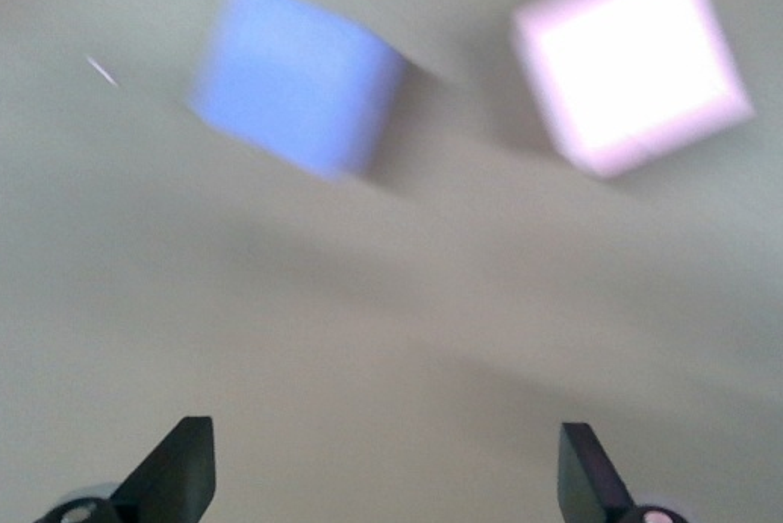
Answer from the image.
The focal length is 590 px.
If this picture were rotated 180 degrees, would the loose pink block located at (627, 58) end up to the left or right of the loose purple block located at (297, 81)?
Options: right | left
left
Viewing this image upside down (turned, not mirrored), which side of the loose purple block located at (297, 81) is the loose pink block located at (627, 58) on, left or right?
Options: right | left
left
